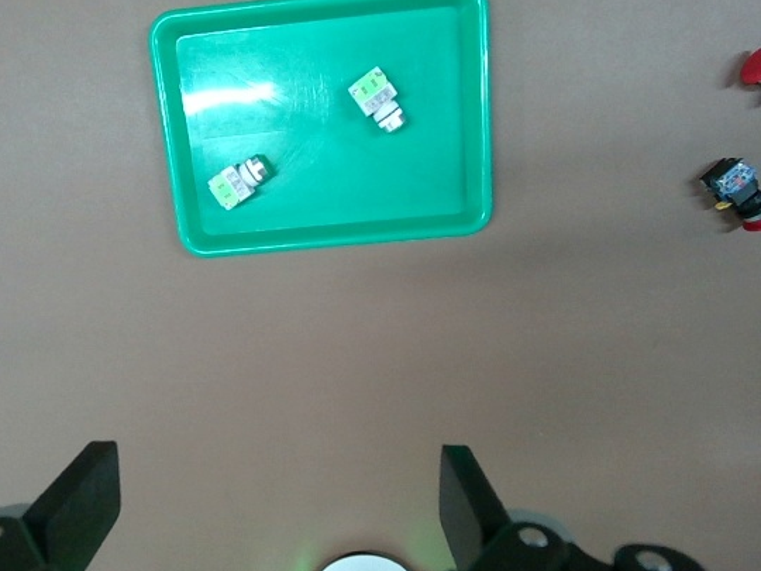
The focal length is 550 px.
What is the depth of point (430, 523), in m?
0.706
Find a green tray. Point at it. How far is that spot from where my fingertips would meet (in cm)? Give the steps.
Where the fingertips would meet: at (280, 477), depth ≈ 16.4 cm
Green tray: at (255, 75), depth ≈ 57.3 cm
Ahead = object depth − fingertip depth = 57.3 − 16.4 = 40.9 cm
Right of the fingertips ≈ -5.1 cm
Down from the fingertips ≈ -26.8 cm
Total distance = √(ahead² + right² + down²) = √(40.9² + (-5.1)² + (-26.8)²) = 49.2 cm
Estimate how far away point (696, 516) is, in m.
0.692
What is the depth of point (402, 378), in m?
0.655
